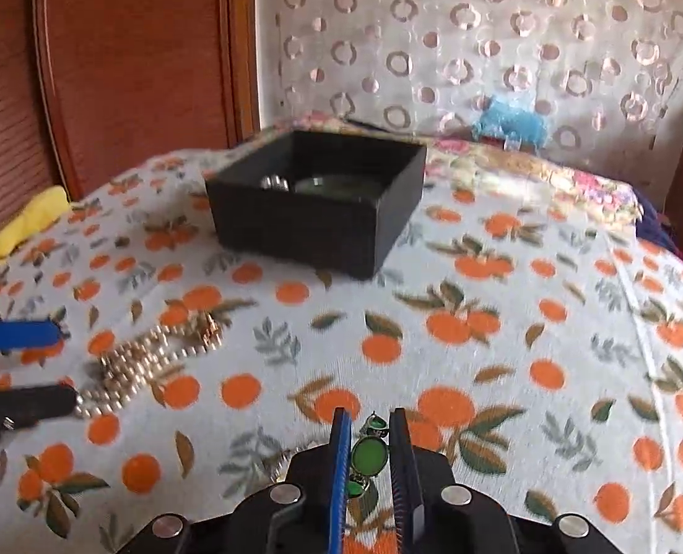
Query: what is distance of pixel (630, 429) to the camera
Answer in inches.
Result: 6 inches
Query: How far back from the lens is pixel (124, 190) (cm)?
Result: 41 centimeters
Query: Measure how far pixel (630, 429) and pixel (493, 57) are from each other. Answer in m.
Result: 2.04 meters
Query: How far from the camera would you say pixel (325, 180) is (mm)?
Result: 329 millimeters
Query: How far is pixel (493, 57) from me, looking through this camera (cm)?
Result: 164 centimeters
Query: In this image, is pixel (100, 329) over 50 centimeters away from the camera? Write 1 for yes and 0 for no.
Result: 0
